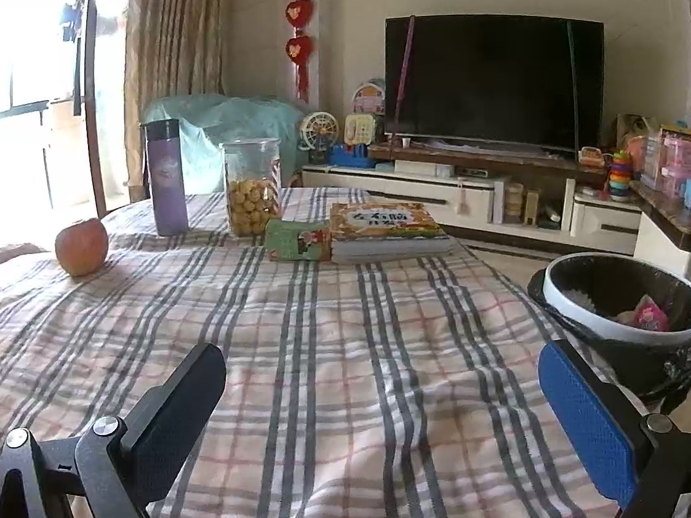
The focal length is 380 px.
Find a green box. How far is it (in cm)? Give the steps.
Position in the image: (298, 240)
Edge pixels: (264, 240), (330, 241)
Apparent size = sqrt((330 - 264)**2 + (241 - 240)**2) = 66 px
Actual size ~ 8.8 cm
Depth = focal length * actual size / apparent size = 380 * 8.8 / 66 = 50.7 cm
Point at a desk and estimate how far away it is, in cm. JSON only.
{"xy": [377, 366], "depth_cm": 29.0}
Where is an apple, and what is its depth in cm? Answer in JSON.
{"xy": [82, 245], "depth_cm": 41.8}
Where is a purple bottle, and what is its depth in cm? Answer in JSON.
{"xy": [166, 178], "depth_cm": 55.3}
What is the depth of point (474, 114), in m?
1.874
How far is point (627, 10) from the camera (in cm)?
150.1
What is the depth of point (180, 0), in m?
2.035
